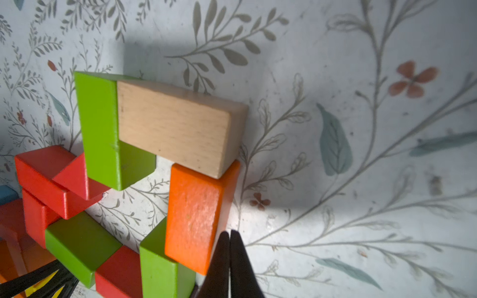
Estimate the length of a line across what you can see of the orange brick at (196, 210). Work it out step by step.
Real span ≈ 2.9 cm
Endpoints: (168, 202), (219, 218)
Span in the image = √((219 - 168)² + (218 - 202)²) = 53 px
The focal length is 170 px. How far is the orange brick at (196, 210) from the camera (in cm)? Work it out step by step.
Distance from the camera = focal length × real span / span in the image = 170 × 2.9 / 53 = 9.3 cm
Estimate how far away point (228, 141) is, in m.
0.071
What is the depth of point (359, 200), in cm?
8.5
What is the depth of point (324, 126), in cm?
8.2
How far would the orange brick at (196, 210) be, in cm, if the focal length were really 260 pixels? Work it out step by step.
Distance from the camera = focal length × real span / span in the image = 260 × 2.9 / 53 = 14.2 cm
